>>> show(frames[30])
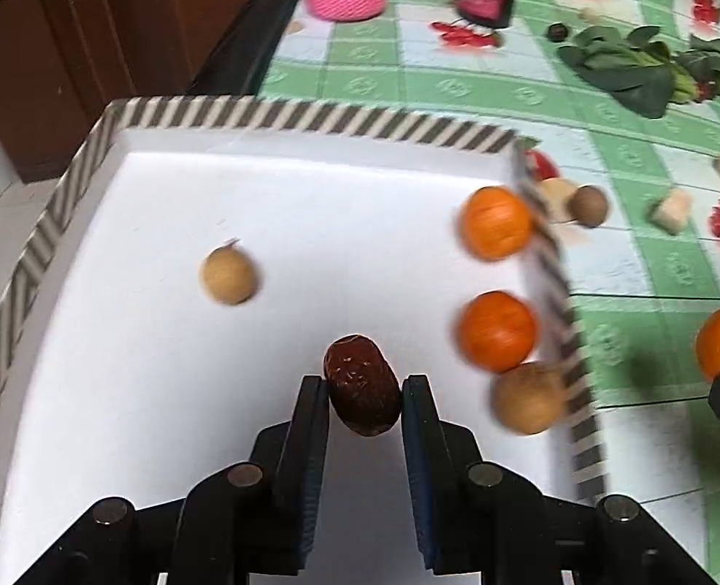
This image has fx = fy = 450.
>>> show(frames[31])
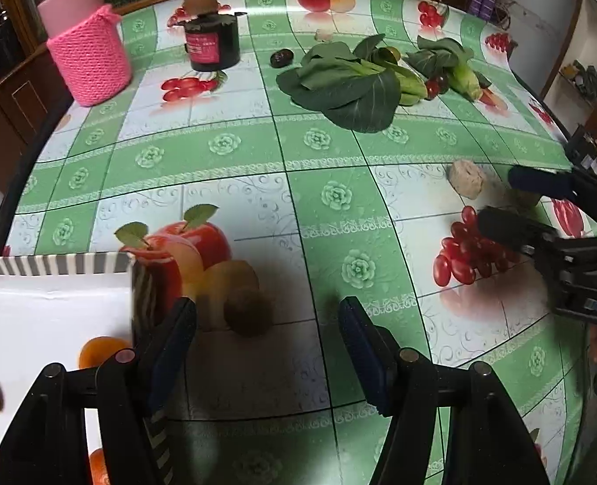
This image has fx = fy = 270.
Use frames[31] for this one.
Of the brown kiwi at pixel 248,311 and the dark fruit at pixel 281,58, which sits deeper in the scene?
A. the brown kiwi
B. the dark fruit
B

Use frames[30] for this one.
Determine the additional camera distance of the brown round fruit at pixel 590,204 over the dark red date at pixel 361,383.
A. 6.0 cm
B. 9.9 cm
B

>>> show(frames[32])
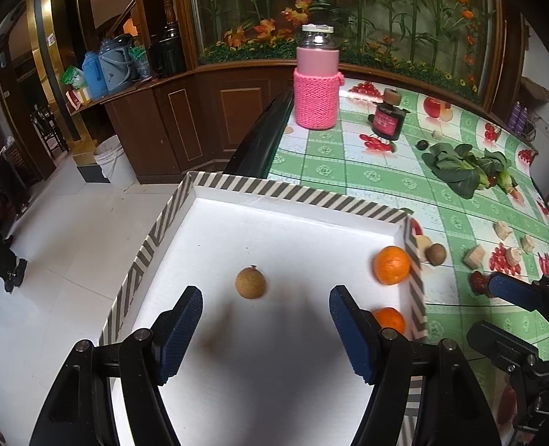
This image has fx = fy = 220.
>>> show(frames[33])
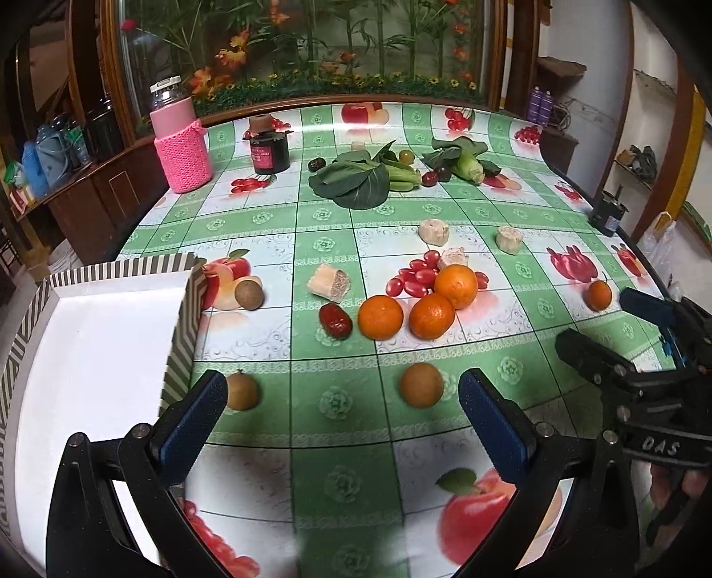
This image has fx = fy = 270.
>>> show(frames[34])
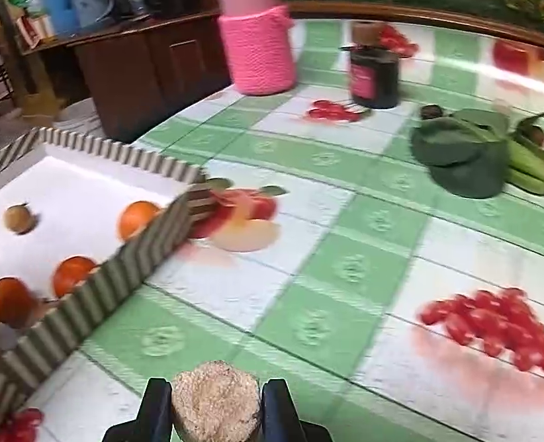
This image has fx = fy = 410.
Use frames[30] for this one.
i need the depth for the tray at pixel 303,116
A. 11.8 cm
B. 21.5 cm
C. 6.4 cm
B

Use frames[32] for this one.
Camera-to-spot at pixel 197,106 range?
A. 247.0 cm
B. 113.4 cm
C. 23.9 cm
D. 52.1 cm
B

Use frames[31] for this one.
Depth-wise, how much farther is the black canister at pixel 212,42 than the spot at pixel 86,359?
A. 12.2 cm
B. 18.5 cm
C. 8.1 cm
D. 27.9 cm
A

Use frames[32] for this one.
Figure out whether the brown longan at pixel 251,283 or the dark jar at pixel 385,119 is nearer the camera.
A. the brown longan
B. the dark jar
A

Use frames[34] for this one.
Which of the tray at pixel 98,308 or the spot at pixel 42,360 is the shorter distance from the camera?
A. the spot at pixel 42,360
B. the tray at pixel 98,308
A

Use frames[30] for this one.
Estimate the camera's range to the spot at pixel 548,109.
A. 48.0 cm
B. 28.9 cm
B

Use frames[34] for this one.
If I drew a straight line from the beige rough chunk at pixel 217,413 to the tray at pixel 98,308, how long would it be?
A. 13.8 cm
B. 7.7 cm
A

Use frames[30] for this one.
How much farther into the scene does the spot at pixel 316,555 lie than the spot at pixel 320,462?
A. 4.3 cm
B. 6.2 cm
A

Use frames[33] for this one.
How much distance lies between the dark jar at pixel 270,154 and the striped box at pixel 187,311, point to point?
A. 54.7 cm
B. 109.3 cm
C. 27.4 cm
C

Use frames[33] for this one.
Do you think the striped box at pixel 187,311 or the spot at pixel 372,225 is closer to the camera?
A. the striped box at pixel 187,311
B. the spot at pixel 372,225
A

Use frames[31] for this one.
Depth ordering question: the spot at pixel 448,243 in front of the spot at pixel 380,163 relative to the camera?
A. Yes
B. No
A

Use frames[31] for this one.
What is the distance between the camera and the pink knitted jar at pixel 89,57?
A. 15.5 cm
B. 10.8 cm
A

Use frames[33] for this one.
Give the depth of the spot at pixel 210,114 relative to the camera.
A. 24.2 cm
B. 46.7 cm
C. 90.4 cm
C

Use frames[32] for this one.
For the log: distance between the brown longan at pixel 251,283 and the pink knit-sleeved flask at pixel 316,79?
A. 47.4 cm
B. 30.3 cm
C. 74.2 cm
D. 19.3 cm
B

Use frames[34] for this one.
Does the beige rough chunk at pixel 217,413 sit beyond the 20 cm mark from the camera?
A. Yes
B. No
B

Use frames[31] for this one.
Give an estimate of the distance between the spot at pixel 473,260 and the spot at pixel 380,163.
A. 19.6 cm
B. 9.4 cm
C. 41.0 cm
B

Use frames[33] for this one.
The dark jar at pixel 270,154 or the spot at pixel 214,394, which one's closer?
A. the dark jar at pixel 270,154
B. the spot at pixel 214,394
B

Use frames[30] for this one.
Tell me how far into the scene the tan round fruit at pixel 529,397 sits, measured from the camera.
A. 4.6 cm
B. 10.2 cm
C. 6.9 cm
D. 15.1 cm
D

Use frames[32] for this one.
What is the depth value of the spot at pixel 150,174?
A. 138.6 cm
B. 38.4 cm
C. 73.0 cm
A

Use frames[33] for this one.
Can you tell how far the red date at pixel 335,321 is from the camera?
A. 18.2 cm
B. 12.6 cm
A

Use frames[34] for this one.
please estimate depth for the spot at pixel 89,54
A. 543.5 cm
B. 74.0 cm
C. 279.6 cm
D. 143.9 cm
D

